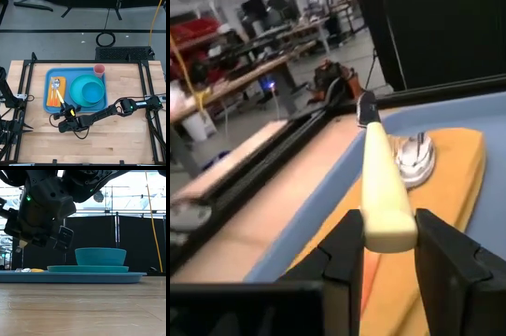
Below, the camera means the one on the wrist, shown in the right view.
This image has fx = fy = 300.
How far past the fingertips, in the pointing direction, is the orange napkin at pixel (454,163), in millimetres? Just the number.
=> 159
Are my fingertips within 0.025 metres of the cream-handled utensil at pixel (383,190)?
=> yes
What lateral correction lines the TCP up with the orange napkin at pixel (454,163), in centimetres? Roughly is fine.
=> 8 to the right
